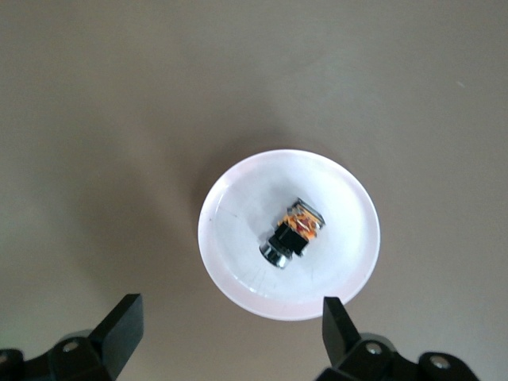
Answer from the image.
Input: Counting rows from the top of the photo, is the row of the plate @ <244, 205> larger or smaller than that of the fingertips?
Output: Smaller
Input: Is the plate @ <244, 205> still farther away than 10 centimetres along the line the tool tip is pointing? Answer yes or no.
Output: Yes
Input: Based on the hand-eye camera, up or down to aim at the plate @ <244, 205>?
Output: Up
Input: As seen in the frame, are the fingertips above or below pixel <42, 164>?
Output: Below
